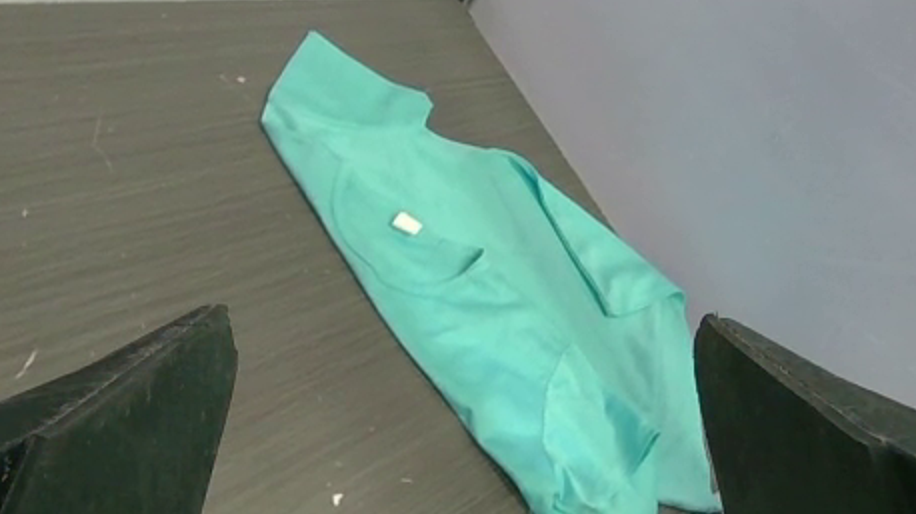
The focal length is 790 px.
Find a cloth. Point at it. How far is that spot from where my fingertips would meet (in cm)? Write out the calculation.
Where the fingertips would meet: at (463, 322), depth: about 14.9 cm
Cloth: at (547, 331), depth: about 81.4 cm
Forward = object depth - fingertip depth = 81.4 - 14.9 = 66.5 cm
Right of the fingertips: about 7.7 cm
Down from the fingertips: about 8.4 cm
Straight-line distance = sqrt(forward^2 + right^2 + down^2) = sqrt(66.5^2 + 7.7^2 + 8.4^2) = 67.5 cm
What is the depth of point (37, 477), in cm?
8.1
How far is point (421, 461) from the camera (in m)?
0.66
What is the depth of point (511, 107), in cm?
102.4
